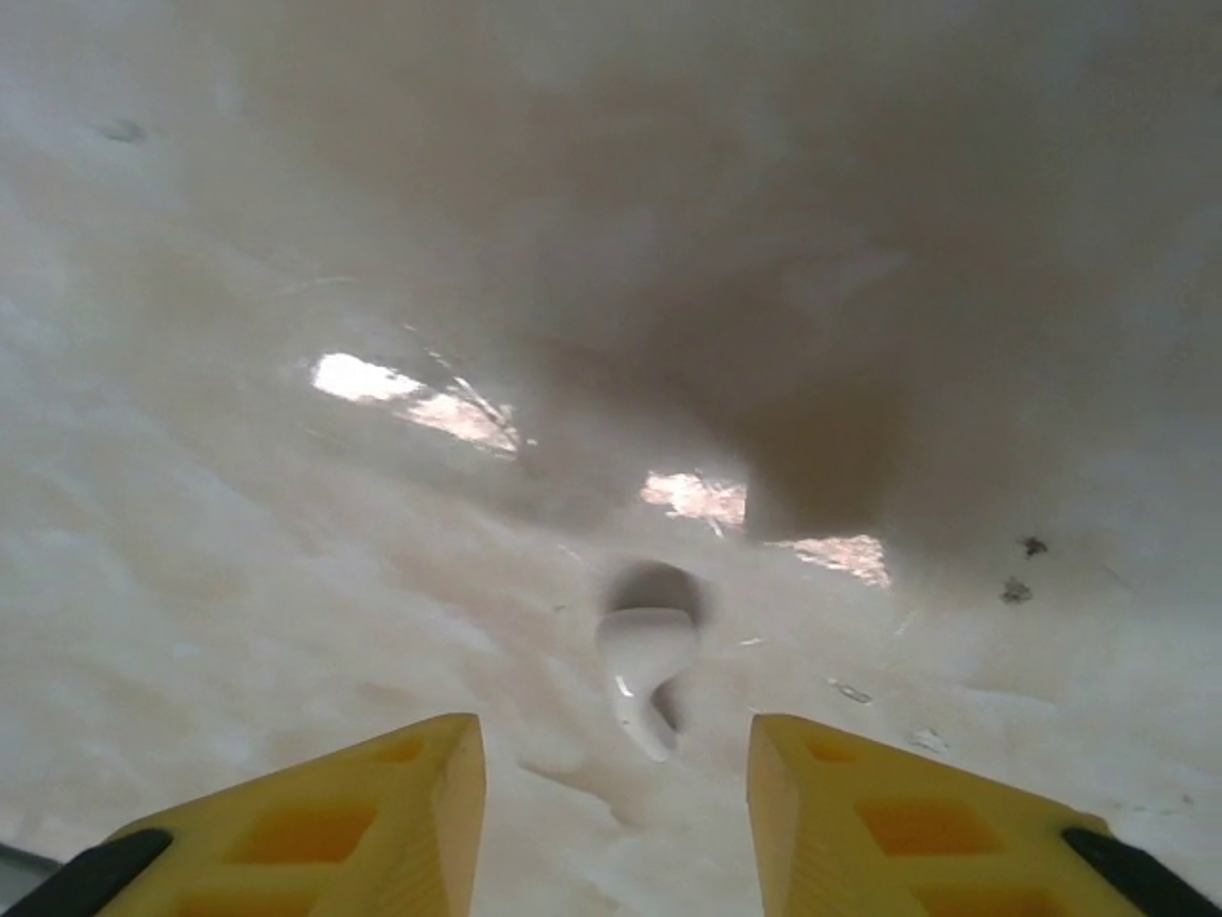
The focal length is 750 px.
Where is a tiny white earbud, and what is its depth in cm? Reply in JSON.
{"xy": [646, 644], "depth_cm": 11.8}
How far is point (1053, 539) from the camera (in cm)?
10.7
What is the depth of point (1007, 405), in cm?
10.0
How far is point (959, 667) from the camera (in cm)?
11.9
